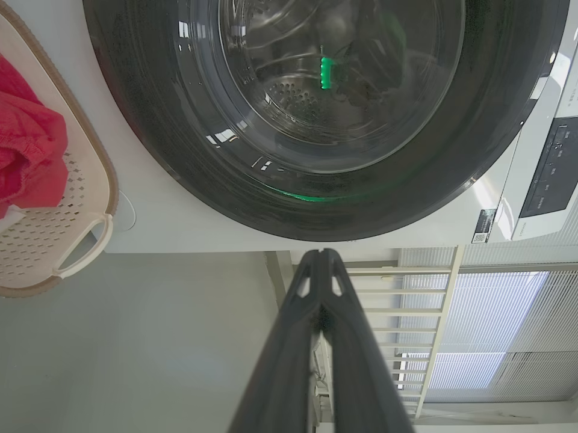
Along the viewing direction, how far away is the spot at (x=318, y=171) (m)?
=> 0.419 m
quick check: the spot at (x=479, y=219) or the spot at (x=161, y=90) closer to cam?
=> the spot at (x=161, y=90)
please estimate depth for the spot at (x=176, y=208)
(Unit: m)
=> 0.530 m
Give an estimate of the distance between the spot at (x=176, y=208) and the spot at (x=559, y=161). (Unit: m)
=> 0.623 m
